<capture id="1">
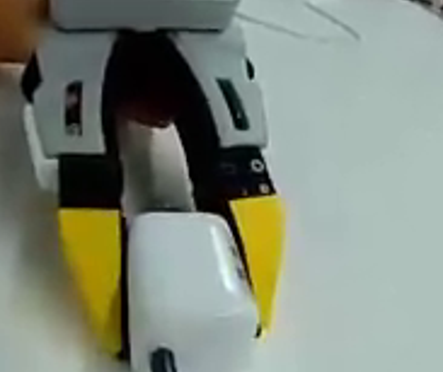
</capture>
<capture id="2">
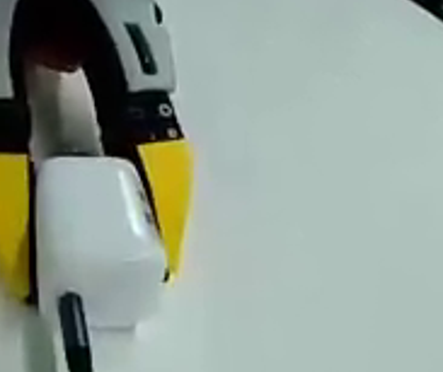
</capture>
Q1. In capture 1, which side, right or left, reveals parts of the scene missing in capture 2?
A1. left

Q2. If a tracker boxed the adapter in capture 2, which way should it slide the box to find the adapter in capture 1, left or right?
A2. right

